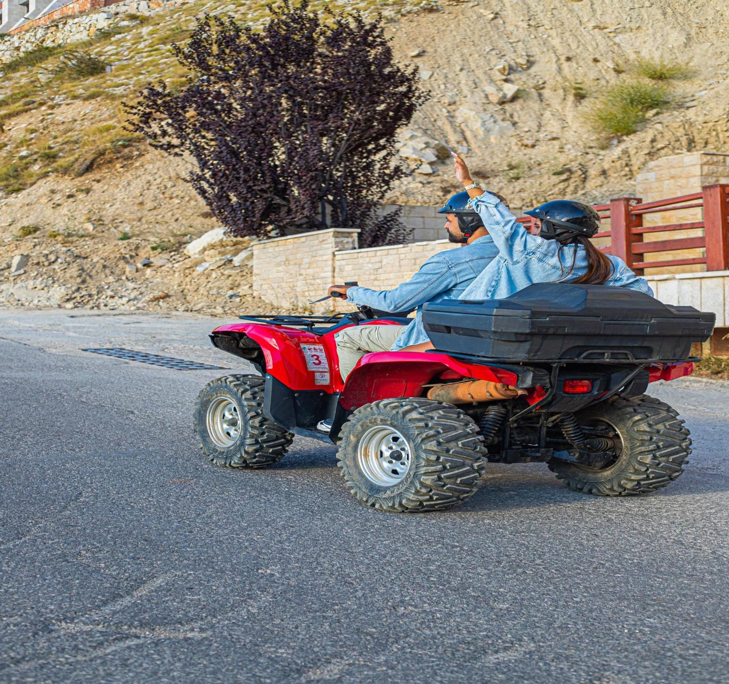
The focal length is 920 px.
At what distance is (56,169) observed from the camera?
35.5 m

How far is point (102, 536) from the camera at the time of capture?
4547 millimetres

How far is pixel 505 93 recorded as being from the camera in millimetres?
41125

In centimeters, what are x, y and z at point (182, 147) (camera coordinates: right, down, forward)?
(-495, -529, 2505)

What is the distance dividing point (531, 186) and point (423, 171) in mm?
4170

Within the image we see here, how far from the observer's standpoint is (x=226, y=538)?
14.9ft

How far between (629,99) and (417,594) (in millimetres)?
38869

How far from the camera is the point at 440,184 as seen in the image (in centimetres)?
3328

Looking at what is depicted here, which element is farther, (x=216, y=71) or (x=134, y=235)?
(x=134, y=235)

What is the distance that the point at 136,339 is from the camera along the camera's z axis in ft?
52.6

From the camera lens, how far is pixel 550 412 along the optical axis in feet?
17.3

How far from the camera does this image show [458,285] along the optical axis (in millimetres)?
5383

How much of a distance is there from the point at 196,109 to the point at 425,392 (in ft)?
63.6

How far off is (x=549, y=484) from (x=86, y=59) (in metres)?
52.6

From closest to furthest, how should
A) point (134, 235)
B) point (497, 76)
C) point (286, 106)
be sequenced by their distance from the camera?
1. point (286, 106)
2. point (134, 235)
3. point (497, 76)

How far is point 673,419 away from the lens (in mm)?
5555

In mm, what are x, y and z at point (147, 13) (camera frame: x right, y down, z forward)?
(-15092, -22822, 64062)

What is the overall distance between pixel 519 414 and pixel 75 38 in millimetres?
64559

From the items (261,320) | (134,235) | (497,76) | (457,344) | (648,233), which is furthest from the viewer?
(497,76)

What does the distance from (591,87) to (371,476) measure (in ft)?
134

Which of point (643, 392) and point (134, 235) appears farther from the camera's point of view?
point (134, 235)

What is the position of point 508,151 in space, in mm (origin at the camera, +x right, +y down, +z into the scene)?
(5911, -7802, 37844)

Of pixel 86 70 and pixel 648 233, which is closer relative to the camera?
pixel 648 233
